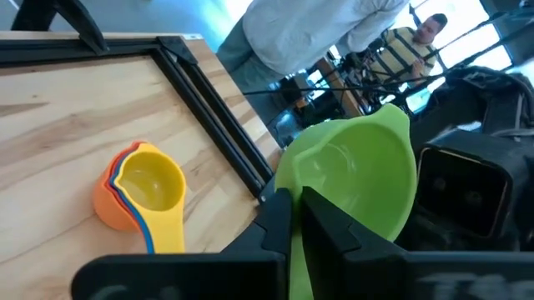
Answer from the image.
(1) Suppose the picture is mirrored left-to-right. Is the green cup at pixel (359, 180) then to the left or right of the orange cup at pixel (109, 200)?
1. left 2. right
Solution: 1
(2) If both were the same real size, which would look bigger in the photo: the green cup at pixel (359, 180) or the orange cup at pixel (109, 200)?
1. the green cup 2. the orange cup
Solution: 1
(3) If the green cup at pixel (359, 180) were pushed sideways until it fit snugly against the yellow cup at pixel (150, 183), which way would it travel in the photo, left or right?
1. right 2. left
Solution: 2
(4) With two side-by-side cameras at this spot, which would have the bigger pixel offset between views: the yellow cup at pixel (150, 183) or the green cup at pixel (359, 180)?
1. the yellow cup 2. the green cup
Solution: 2
(5) Pushing the yellow cup at pixel (150, 183) rightward: does that bring it nearer the image centre?
1. yes 2. no
Solution: 1
